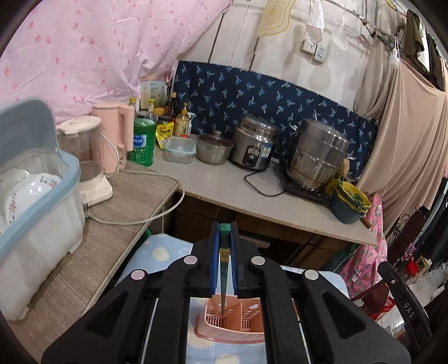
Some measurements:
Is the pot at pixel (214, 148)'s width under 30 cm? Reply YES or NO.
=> YES
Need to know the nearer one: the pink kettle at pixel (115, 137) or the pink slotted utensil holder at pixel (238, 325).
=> the pink slotted utensil holder
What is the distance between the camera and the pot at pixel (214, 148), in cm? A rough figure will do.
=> 81 cm
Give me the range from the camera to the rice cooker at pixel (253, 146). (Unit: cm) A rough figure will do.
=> 82 cm
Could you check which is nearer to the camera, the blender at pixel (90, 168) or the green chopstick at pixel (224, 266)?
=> the green chopstick
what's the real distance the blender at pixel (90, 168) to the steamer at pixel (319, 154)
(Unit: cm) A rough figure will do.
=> 90 cm
